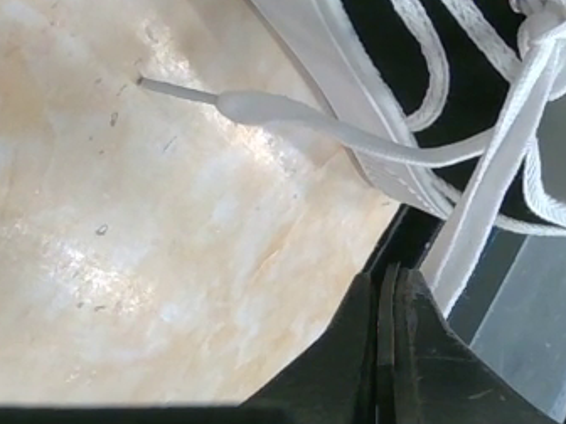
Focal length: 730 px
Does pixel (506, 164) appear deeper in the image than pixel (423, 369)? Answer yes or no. yes
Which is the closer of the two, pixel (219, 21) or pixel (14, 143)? pixel (14, 143)
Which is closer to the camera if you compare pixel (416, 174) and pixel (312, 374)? pixel (312, 374)
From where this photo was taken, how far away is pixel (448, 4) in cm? 16.9
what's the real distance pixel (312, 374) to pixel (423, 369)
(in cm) 1.4
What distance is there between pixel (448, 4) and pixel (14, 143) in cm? 10.2
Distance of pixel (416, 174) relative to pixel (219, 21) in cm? 8.4
